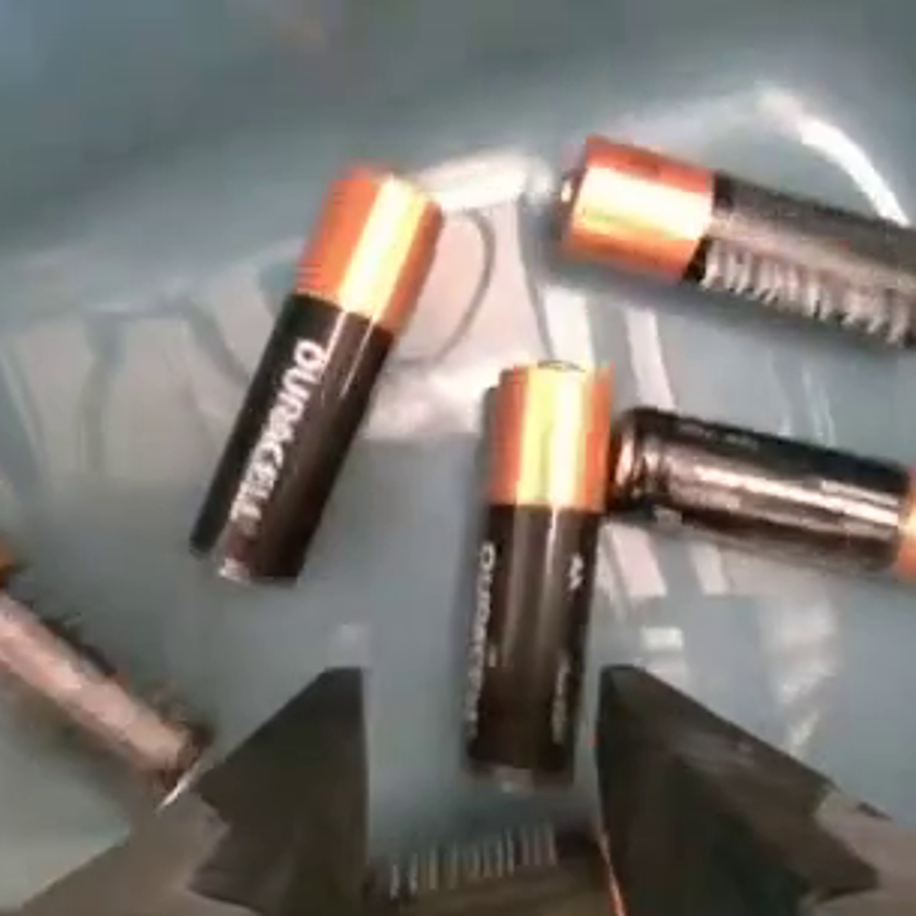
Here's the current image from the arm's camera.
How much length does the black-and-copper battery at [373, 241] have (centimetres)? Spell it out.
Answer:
Five centimetres.
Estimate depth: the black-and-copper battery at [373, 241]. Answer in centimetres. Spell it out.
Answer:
Eleven centimetres.
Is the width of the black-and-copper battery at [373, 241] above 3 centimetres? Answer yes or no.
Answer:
No.
